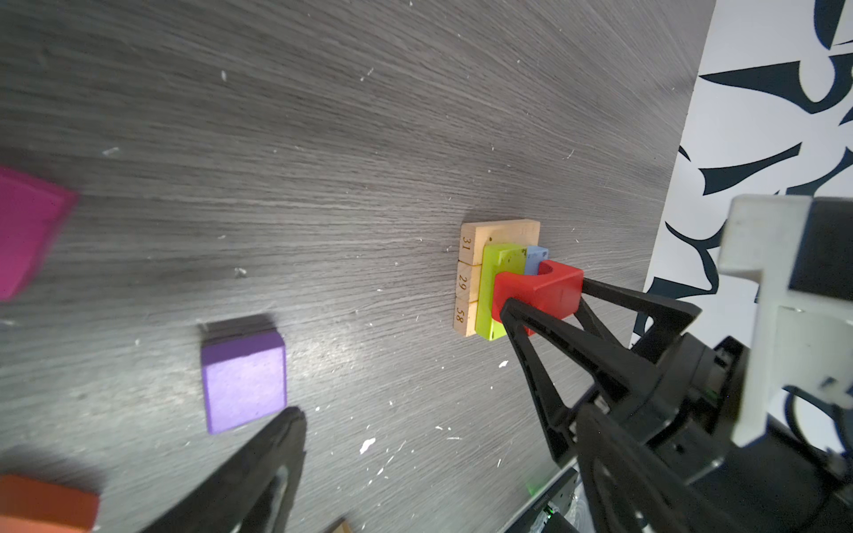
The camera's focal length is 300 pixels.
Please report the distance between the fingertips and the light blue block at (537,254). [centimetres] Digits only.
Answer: 15.0
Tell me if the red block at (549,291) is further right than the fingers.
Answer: Yes
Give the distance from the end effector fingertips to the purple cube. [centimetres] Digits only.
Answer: 8.2
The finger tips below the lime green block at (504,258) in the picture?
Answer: Yes
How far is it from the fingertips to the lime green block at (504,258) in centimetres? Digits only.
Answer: 11.9
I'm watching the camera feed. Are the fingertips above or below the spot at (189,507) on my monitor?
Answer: Above
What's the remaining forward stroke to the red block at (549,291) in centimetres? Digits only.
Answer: 8.8
